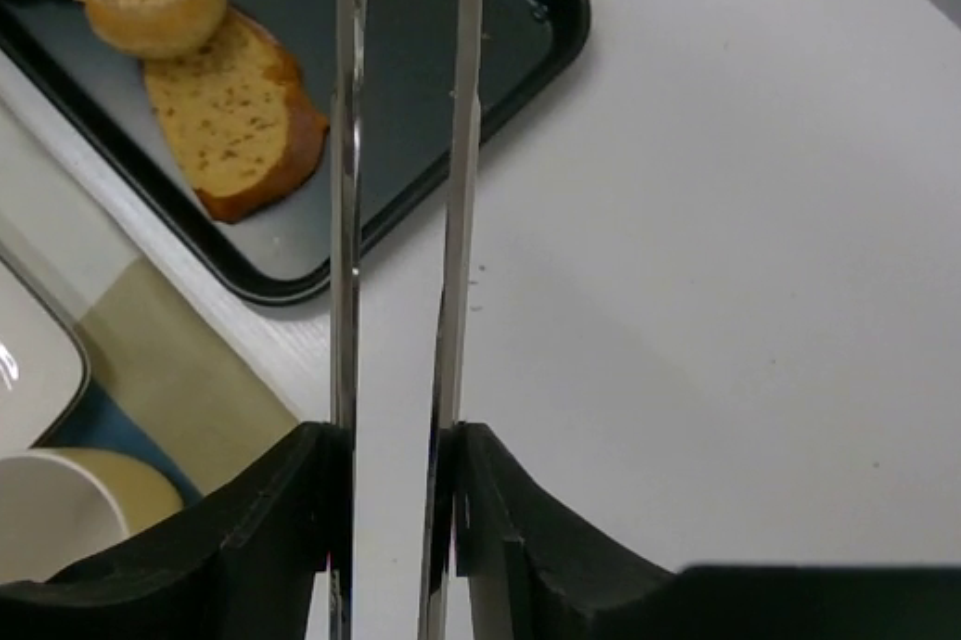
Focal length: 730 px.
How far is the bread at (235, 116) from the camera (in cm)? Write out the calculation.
Physical span ≈ 7.7 cm
Edge pixels: (173, 154), (301, 76)
Span in pixels = √((301 - 173)² + (154 - 76)²) = 150 px
Distance = focal length · physical span / span in pixels = 730 · 7.7 / 150 = 37.5 cm
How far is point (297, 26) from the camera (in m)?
0.389
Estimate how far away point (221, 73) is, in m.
0.362
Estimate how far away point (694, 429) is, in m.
0.368
